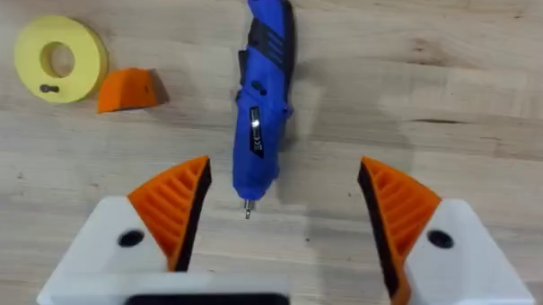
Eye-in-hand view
Q: How far off is point [170, 141] from whoever took this picture? Roughly is fine.
A: 37 cm
Q: Okay, how far behind point [271, 77] does point [58, 218] sit? Roughly is fine.
A: 7 cm
Q: What's the distance from my viewpoint to point [403, 27]? Roughly is fine.
A: 34 cm
Q: Camera-to-point [45, 145] range? Roughly is fine.
A: 37 cm
